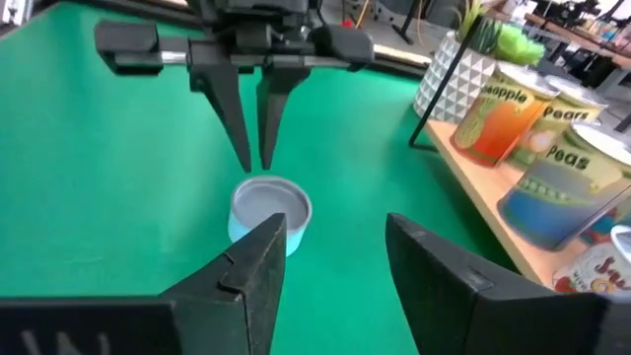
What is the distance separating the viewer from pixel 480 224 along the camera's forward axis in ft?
1.19

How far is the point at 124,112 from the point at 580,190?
1.376 feet

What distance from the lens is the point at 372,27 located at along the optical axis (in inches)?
143.54

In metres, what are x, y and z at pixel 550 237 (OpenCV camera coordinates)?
(0.205, 0.051, 0.276)

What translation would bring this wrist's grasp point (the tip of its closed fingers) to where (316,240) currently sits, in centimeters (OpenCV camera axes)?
(-0.7, 3.5, 17.2)

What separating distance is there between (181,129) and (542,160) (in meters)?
0.34

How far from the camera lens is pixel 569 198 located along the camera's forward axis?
0.26m

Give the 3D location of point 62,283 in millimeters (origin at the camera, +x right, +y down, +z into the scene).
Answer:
(-154, 65, 197)

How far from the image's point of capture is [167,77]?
409 mm

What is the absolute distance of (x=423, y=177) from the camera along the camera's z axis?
400mm

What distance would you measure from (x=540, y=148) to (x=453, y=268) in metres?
0.37

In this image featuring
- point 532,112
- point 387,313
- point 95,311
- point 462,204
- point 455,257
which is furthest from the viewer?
point 462,204

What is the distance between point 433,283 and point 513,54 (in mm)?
464

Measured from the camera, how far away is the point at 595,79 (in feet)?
8.46

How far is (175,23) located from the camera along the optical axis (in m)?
0.52

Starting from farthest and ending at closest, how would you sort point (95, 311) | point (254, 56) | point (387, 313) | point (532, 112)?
point (532, 112) > point (387, 313) > point (254, 56) > point (95, 311)

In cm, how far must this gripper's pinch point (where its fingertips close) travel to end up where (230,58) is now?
15.3

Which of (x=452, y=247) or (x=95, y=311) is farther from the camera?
(x=452, y=247)

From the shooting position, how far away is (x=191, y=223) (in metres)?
0.26

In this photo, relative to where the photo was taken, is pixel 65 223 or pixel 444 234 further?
pixel 444 234

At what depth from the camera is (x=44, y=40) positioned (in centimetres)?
39.6

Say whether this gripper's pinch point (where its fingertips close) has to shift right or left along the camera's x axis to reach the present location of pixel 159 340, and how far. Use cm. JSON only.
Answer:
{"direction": "left", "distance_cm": 2.8}

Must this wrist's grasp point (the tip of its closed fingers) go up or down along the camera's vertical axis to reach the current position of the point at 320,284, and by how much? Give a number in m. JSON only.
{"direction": "down", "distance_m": 0.064}

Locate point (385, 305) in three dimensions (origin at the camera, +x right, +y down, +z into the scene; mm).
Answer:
(57, 100, 253)

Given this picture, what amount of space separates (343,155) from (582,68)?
3370mm

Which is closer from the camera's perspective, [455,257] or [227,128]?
[455,257]

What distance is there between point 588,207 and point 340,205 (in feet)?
0.66
